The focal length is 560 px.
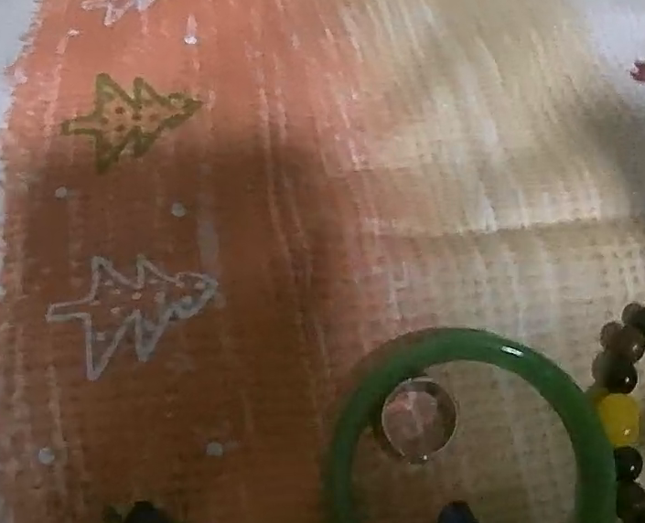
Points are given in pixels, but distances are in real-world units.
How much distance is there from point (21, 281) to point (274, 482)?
0.275 feet

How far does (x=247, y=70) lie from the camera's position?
17.1cm

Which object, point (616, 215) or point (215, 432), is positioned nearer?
point (215, 432)

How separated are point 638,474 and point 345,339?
0.08 m

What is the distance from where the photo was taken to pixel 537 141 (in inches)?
6.49

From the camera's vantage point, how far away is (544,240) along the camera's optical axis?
0.15 m

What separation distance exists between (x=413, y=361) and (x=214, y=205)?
0.215ft

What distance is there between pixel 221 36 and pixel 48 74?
2.36 inches

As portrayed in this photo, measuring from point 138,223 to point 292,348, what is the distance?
5.3 centimetres

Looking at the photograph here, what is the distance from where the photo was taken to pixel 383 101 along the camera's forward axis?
0.17 metres

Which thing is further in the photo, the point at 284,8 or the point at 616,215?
the point at 284,8

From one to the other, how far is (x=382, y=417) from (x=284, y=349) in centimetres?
2.8

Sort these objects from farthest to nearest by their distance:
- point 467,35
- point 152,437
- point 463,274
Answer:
1. point 467,35
2. point 463,274
3. point 152,437

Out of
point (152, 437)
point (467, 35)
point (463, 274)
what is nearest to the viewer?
point (152, 437)

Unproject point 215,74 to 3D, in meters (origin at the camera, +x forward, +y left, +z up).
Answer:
(0.170, 0.033, 0.060)

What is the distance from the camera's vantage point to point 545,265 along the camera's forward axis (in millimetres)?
145

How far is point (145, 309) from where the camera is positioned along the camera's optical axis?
0.429 ft

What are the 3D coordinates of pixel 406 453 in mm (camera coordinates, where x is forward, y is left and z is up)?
(120, -19, -42)

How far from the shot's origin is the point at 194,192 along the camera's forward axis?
0.488ft

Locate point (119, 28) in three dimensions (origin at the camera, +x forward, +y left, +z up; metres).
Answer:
(0.180, 0.070, 0.086)

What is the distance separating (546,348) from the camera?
0.439 feet

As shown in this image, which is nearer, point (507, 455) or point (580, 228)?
point (507, 455)

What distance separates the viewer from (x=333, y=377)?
0.417 feet
